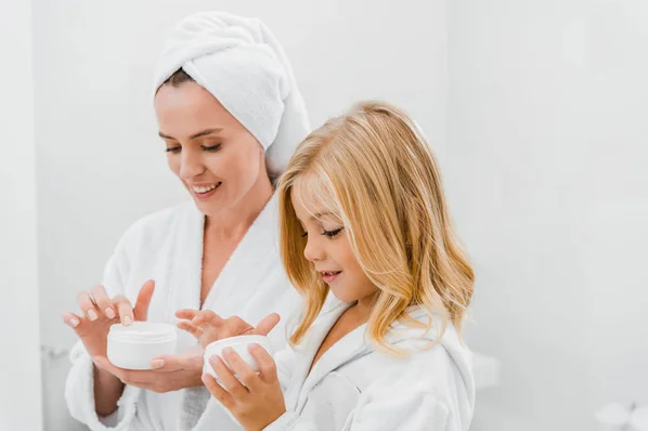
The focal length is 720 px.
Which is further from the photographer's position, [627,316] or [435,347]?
[627,316]

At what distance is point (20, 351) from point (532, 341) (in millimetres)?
1069

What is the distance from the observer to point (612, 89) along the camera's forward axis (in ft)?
4.55

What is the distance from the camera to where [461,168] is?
170 cm

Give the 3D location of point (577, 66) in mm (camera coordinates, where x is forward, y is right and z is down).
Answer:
(1445, 510, -300)

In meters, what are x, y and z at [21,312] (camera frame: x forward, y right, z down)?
(1.39, -0.59, 0.19)

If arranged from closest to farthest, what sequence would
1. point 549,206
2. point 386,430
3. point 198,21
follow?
point 386,430 < point 198,21 < point 549,206

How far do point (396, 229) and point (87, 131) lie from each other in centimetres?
73

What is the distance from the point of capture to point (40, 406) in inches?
55.7

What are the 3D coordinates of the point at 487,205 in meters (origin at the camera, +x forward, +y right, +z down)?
(1.67, 0.38, -0.02)

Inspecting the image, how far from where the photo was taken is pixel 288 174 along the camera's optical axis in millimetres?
1108

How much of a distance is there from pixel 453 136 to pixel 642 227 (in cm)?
50

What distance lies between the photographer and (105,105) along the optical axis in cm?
144

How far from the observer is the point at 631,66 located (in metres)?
1.35

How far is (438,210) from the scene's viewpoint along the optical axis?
41.4 inches

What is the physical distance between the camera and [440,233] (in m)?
1.05

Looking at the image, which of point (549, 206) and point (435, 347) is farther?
point (549, 206)

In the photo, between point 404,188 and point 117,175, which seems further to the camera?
point 117,175

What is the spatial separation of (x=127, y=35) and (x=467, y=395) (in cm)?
95

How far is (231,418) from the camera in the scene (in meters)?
1.30

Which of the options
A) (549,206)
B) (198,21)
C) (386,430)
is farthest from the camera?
(549,206)

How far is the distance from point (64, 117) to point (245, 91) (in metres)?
0.41

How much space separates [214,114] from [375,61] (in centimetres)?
50
